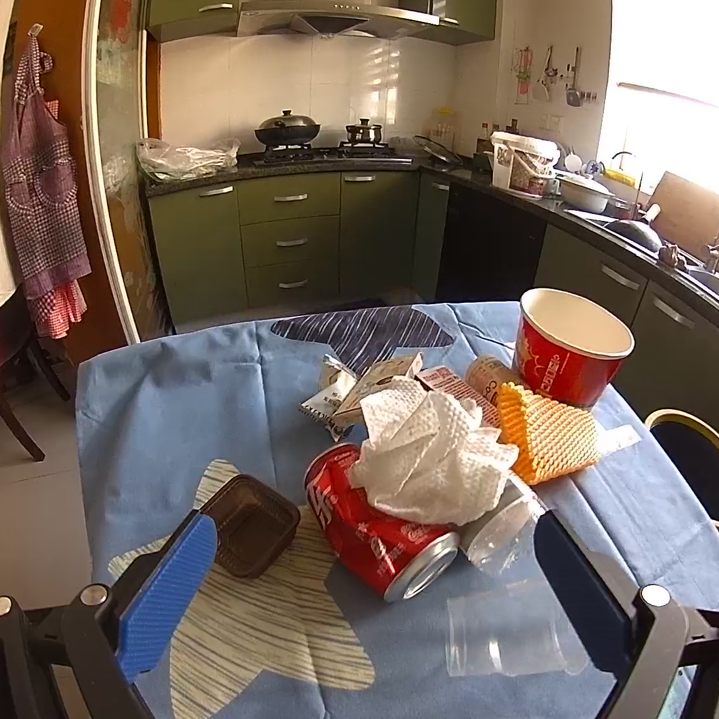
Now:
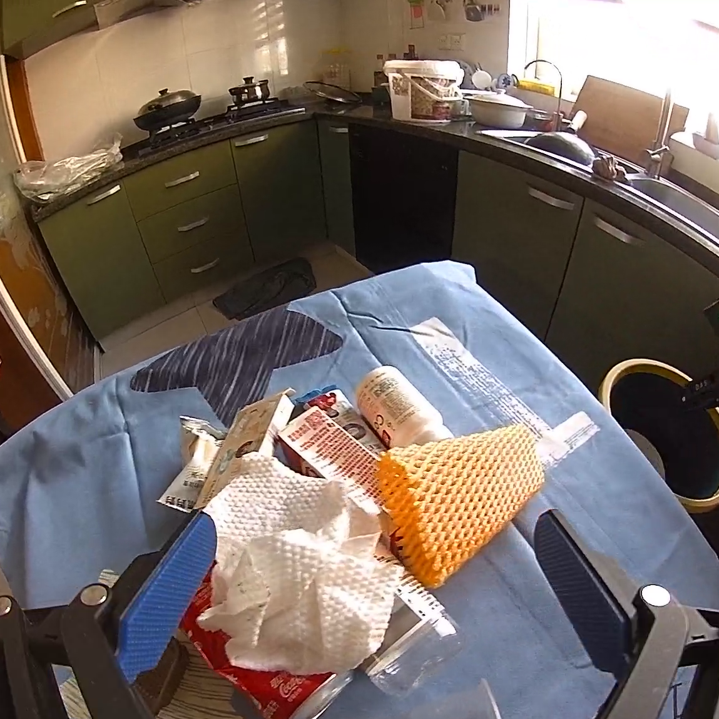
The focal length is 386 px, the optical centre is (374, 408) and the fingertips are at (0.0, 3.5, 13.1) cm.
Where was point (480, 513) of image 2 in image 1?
[561, 448]
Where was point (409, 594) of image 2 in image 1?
[514, 479]
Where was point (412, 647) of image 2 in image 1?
[511, 522]
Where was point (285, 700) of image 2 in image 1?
[411, 544]
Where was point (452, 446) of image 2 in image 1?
[547, 399]
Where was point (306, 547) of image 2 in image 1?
[461, 413]
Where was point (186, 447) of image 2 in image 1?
[325, 377]
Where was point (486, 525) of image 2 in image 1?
[564, 458]
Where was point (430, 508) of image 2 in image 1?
[533, 425]
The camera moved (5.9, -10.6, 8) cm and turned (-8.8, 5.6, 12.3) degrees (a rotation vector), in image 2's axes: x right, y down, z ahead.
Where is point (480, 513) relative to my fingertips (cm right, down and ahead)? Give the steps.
Match in image 1: (561, 448)
Lens distortion: large, but it has little effect on this depth
Corrected for the turn = (561, 448) rotated by (8.8, -5.6, -12.3) degrees = (515, 353)
Shift in y = 353 − 513 = -160 px
Pixels from centre = 353 − 408 = -55 px
Depth = (focal length × move down − pixels from centre × move ahead) / shift = (386 × (-10.6) − (-55) × 8) / (-160) = (-4091.6 − (-440)) / (-160) = -3651.6 / (-160) = 22.8 cm
Right of the camera ≈ 6.6 cm
Down from the camera ≈ 6.6 cm
From the fingertips = (right, down, depth) − fingertips = (6.6, 6.6, 22.8) − (0.0, 3.5, 13.1) = (6.6, 3.1, 9.7) cm
Between the fingers? no
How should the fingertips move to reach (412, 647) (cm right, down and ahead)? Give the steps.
Match in image 1: (511, 522)
Lens distortion: too large to triangulate
Depth by eye ≈ 17.1 cm
Right of the camera ≈ 2.0 cm
Down from the camera ≈ 12.4 cm
From the fingertips = (right, down, depth) − fingertips = (2.0, 12.4, 17.1) − (0.0, 3.5, 13.1) = (2.0, 8.9, 4.0) cm
Between the fingers? no
